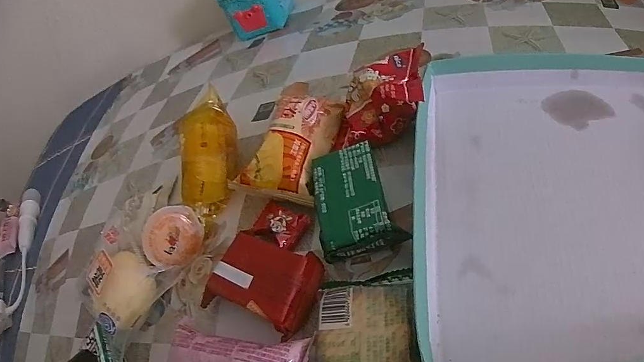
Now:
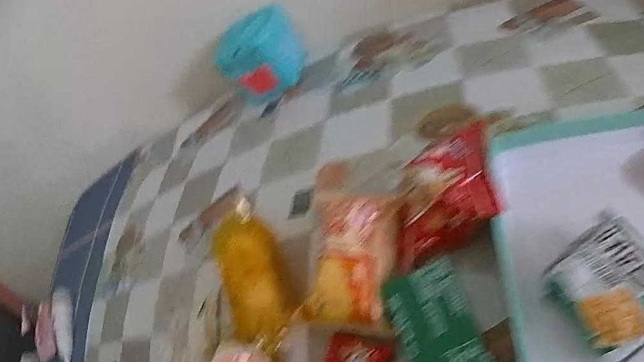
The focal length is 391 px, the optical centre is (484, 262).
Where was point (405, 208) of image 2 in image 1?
[347, 108]
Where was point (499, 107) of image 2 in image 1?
[449, 50]
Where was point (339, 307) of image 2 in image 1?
[272, 173]
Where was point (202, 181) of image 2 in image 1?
[183, 97]
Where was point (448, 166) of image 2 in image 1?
[387, 73]
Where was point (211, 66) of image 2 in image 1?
[211, 4]
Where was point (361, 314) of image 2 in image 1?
[289, 179]
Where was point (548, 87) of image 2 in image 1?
[495, 41]
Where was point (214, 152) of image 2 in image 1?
[198, 75]
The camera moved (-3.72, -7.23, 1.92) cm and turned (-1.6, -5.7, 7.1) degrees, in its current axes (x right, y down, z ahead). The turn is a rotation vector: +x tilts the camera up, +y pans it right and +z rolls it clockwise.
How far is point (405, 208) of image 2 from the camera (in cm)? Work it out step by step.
Same point in image 1: (347, 108)
Lens distortion: too large to triangulate
Depth by eye ~ 23.2 cm
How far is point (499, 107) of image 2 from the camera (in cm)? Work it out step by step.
Same point in image 1: (449, 50)
Lens distortion: too large to triangulate
Depth by eye ~ 29.3 cm
